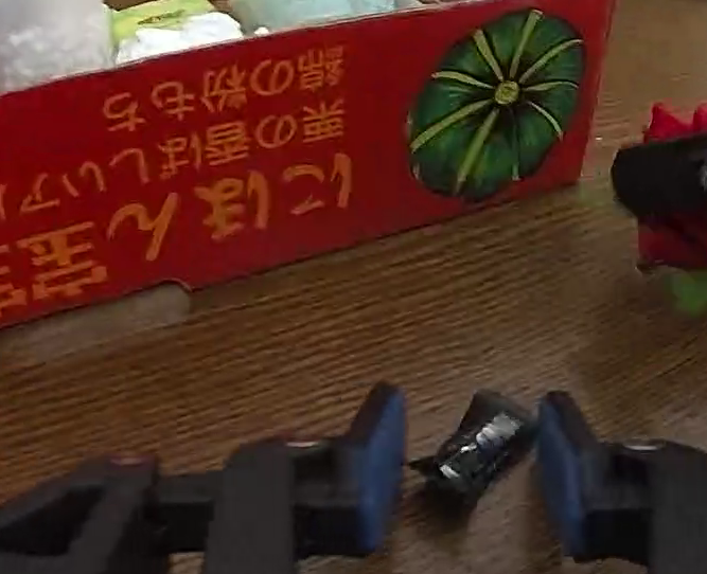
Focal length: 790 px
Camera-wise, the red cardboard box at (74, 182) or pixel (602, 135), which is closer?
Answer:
red cardboard box at (74, 182)
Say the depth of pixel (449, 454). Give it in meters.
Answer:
0.162
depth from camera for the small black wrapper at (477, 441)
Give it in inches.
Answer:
6.4
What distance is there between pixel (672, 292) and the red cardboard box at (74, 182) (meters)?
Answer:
0.160
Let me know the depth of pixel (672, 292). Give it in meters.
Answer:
0.209
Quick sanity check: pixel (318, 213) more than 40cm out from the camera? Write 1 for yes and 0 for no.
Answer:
0
